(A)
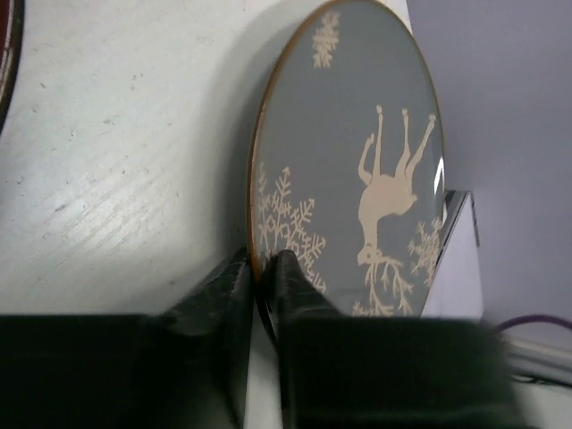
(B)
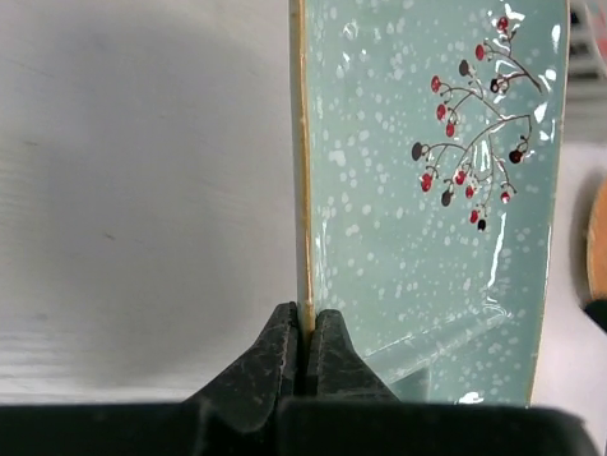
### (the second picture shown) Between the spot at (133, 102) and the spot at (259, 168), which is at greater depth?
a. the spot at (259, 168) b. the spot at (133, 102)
a. the spot at (259, 168)

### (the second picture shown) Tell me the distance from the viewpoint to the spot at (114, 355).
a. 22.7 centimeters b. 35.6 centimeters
a. 22.7 centimeters

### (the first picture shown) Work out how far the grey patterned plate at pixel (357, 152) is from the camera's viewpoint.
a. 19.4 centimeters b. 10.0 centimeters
a. 19.4 centimeters

